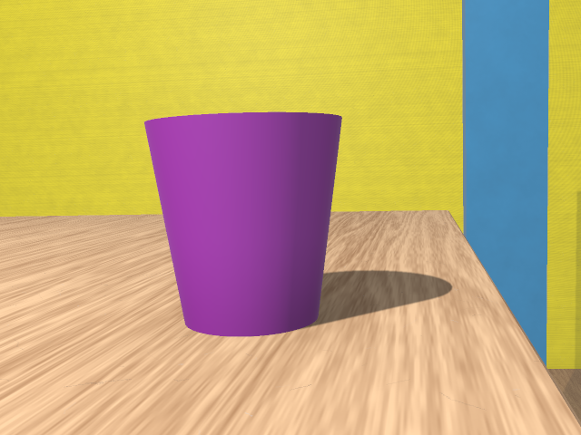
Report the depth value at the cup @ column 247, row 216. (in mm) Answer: 229 mm
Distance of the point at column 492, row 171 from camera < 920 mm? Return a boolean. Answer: False
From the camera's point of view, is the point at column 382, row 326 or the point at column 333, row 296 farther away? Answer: The point at column 333, row 296
